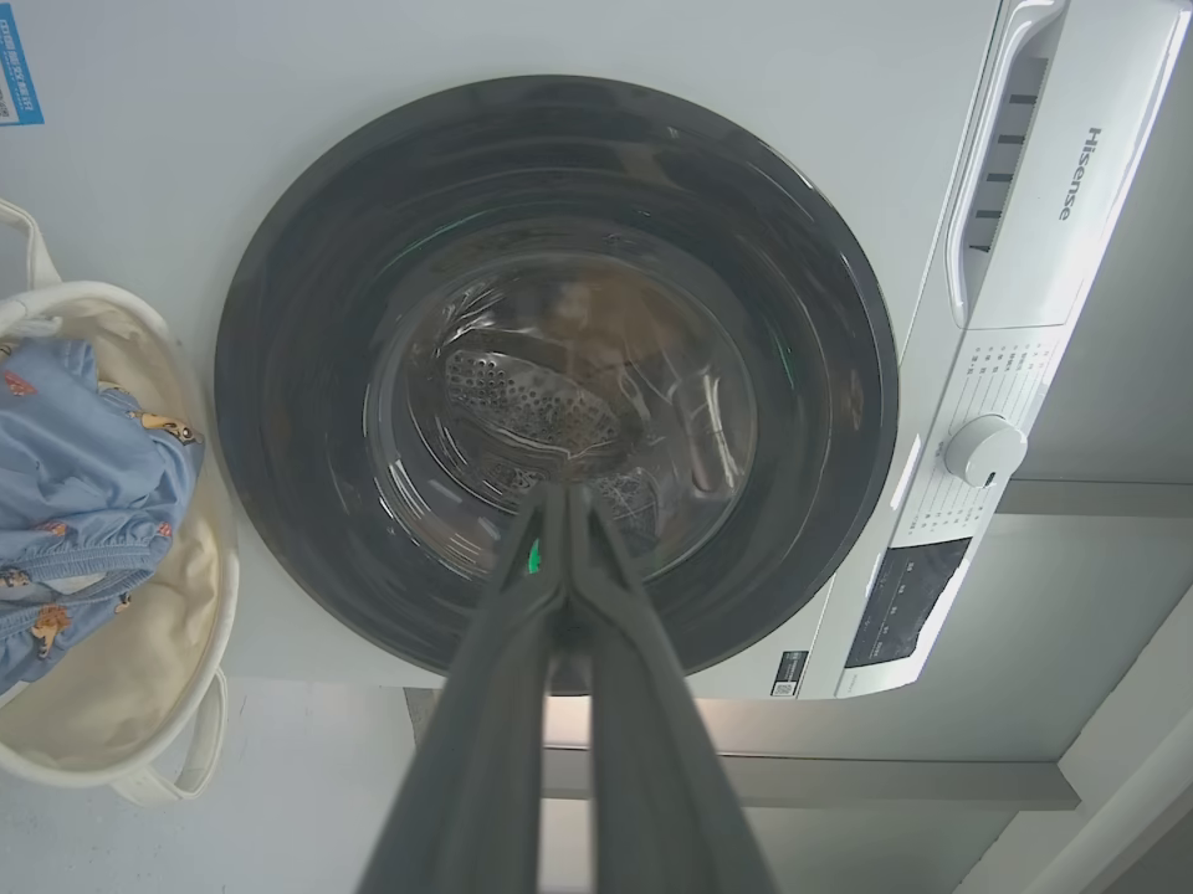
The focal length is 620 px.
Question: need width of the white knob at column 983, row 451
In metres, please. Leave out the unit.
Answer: 0.052

